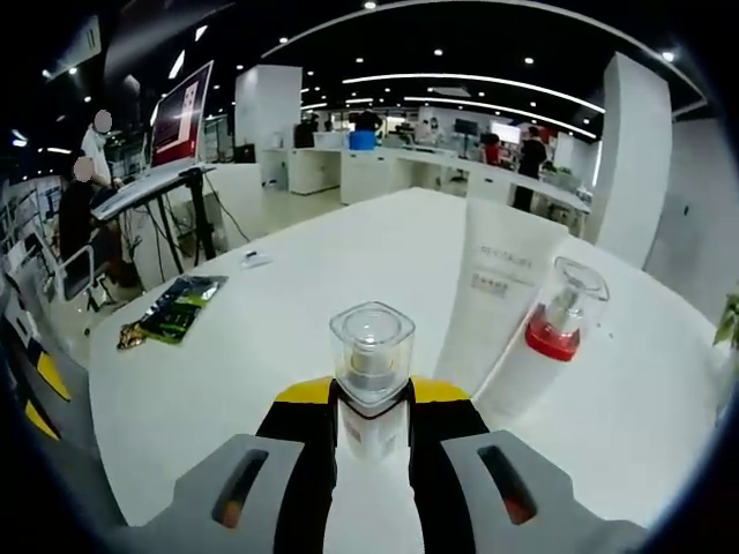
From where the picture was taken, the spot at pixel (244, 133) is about 355.6 centimeters away.
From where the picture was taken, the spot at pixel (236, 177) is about 157.0 centimeters away.
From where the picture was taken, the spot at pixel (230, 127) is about 394.1 centimeters away.
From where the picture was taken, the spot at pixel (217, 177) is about 146.0 centimeters away.
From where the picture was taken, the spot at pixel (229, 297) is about 31.8 centimeters away.
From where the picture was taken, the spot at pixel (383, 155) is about 244.1 centimeters away.
